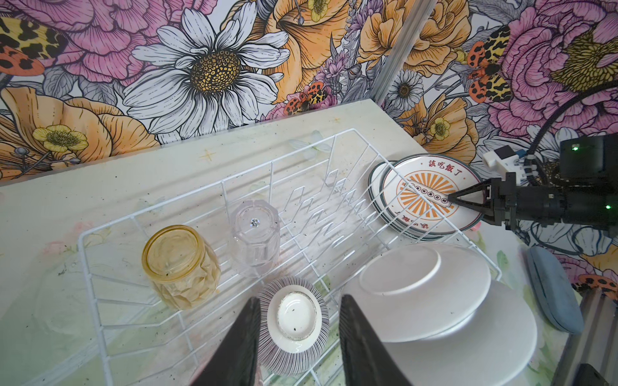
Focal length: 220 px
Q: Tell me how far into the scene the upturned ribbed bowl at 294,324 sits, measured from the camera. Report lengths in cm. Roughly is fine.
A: 26 cm
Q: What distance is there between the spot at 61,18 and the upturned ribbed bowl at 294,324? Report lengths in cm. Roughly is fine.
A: 47 cm
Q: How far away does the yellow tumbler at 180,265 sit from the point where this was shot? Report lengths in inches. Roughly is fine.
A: 9 in
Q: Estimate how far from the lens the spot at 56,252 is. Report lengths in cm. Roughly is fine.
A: 32 cm
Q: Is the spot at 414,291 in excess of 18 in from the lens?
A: no
